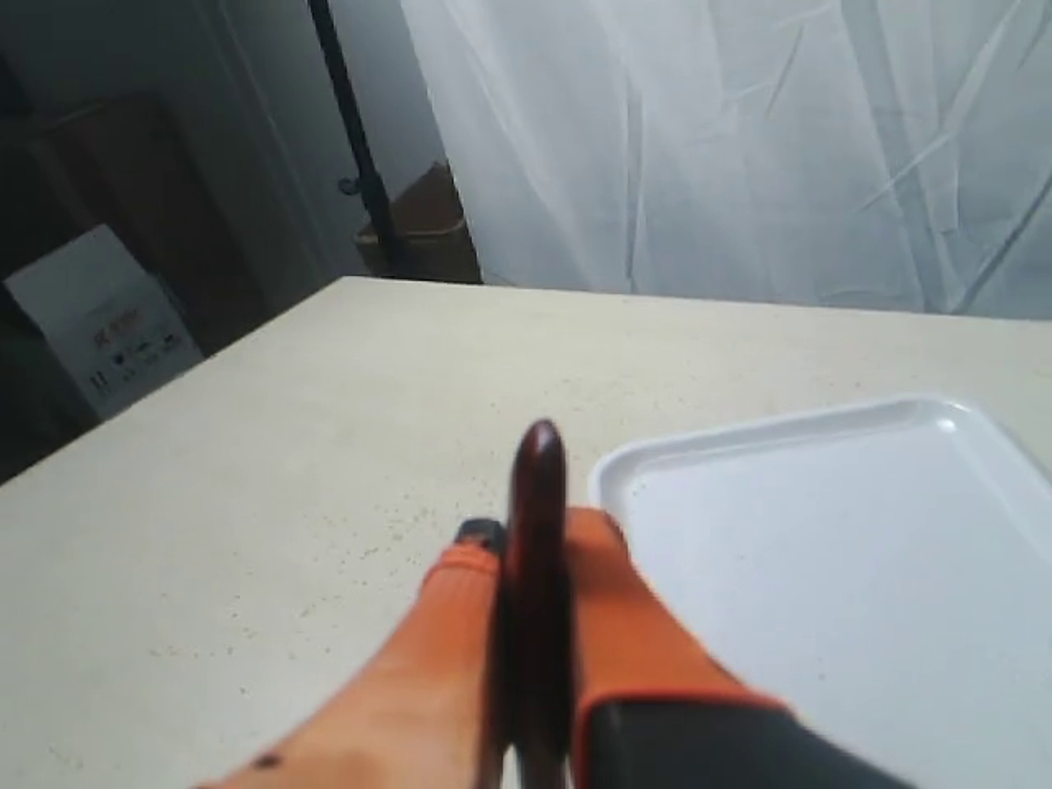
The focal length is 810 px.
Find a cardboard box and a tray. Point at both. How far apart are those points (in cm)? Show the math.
Cardboard box: at (107, 319), depth ~ 134.8 cm
Tray: at (852, 554), depth ~ 34.8 cm
Offset across the image ~ 84.1 cm
Depth offset = 134.8 - 34.8 = 100.0 cm
Total distance = sqrt(offset across the image**2 + depth offset**2) = sqrt(84.1**2 + 100.0**2) = 130.7 cm
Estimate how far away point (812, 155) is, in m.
0.647
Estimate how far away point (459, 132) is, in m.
0.827
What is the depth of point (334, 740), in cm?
6.7
